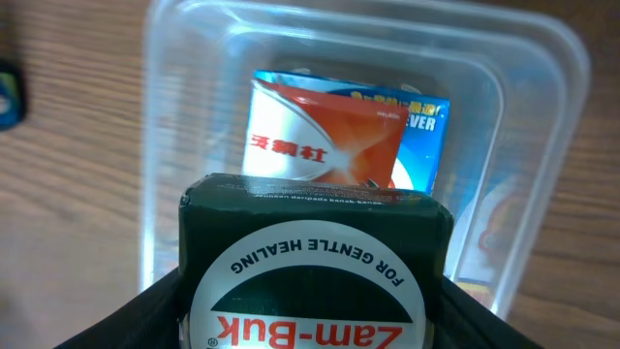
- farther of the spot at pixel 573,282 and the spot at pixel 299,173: the spot at pixel 573,282
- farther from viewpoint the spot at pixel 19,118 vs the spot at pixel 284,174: the spot at pixel 19,118
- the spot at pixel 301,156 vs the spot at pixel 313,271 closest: the spot at pixel 313,271
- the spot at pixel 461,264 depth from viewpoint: 0.21 m
